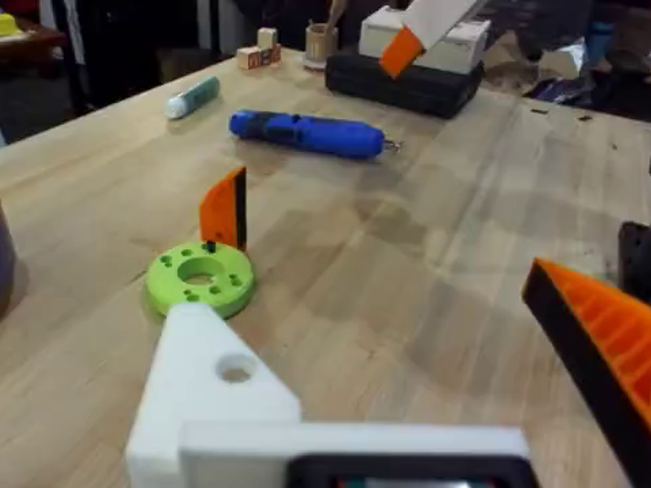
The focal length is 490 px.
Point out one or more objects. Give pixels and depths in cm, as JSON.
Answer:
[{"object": "blue screwdriver", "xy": [305, 132], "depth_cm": 63.2}]

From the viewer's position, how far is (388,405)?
1.119 feet

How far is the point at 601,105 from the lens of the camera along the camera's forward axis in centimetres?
132.5

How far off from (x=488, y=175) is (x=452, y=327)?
29.9 centimetres

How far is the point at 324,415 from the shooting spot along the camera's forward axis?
0.330 m

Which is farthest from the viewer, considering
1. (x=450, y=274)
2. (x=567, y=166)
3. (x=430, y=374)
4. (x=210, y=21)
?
(x=210, y=21)

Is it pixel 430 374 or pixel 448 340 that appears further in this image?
pixel 448 340

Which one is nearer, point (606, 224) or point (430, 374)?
point (430, 374)

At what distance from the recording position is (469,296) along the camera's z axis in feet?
1.455

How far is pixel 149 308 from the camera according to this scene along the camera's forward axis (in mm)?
395

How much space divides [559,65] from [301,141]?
0.886 meters

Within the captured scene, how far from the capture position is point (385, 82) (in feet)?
2.624

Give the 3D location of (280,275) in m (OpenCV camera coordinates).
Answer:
(-0.041, 0.029, 0.443)

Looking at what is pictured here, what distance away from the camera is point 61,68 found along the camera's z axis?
3.455m

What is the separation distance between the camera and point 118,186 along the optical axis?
54.8 cm

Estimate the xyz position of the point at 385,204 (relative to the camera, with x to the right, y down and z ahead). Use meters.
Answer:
(0.067, -0.045, 0.561)

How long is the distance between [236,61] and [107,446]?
32.14 inches

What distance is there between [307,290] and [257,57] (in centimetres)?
64.8
